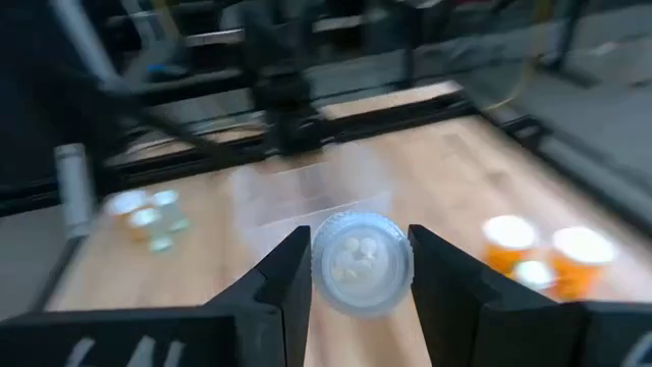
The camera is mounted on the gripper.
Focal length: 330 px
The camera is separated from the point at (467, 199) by 0.481 metres.
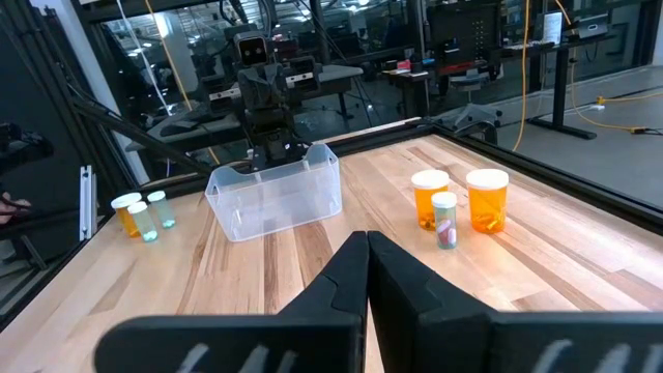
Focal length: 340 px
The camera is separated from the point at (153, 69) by 3.158 metres.
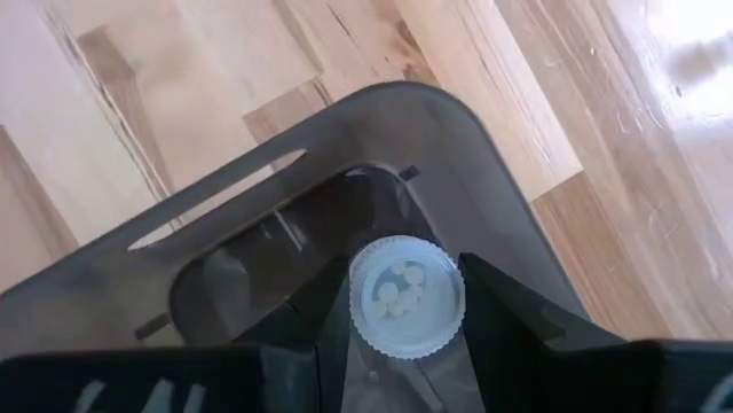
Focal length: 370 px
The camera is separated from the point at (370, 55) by 0.173 metres.
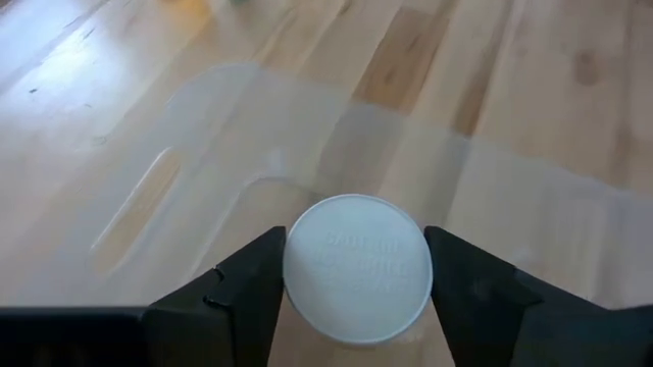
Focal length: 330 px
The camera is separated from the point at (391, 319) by 0.088 metres.
